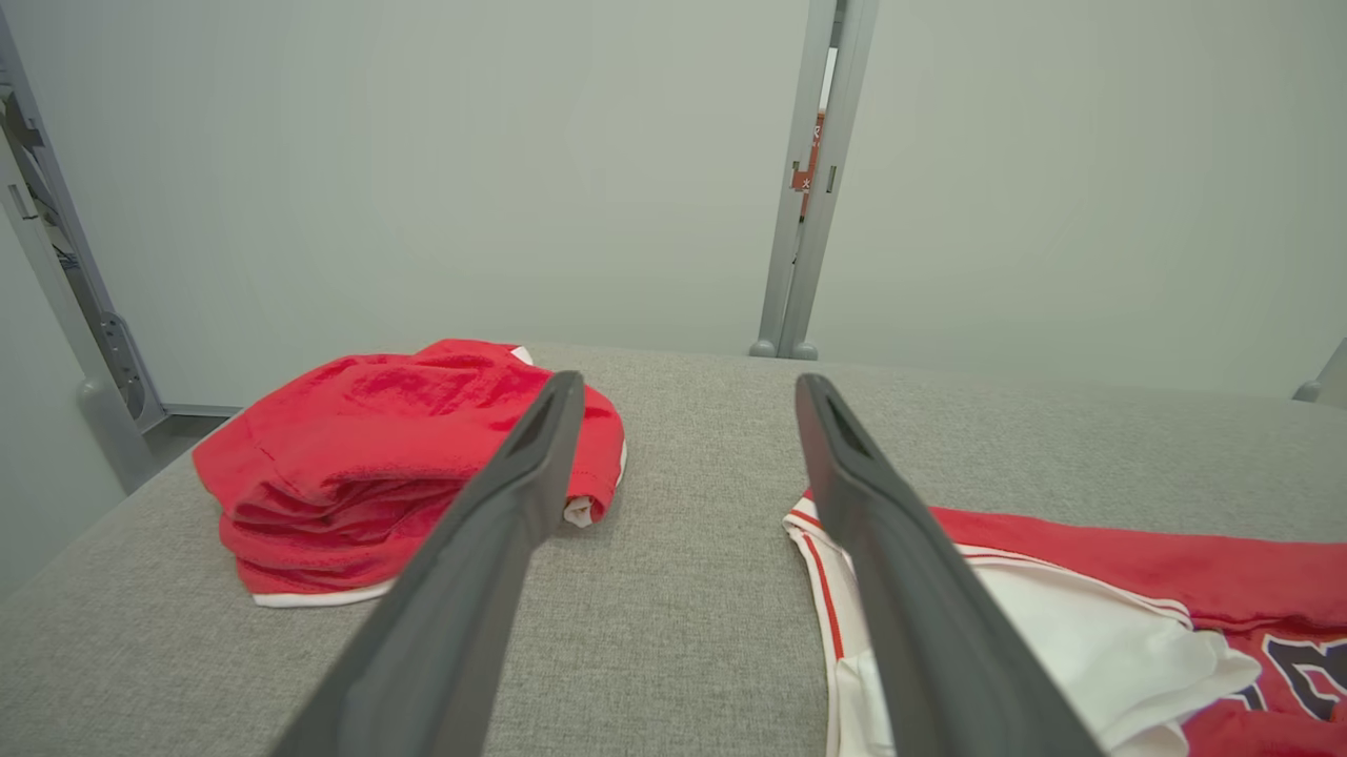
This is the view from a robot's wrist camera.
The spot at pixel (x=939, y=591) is 156 millimetres above the table.
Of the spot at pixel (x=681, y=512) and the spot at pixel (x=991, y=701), the spot at pixel (x=681, y=512) is lower.
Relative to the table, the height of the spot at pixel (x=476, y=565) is 152 millimetres.
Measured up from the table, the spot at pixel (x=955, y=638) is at 155 millimetres.
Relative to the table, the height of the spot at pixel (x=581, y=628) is 0 millimetres.
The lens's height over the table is 209 millimetres.
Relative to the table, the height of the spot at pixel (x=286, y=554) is 22 millimetres.
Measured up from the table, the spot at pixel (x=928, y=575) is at 156 millimetres.
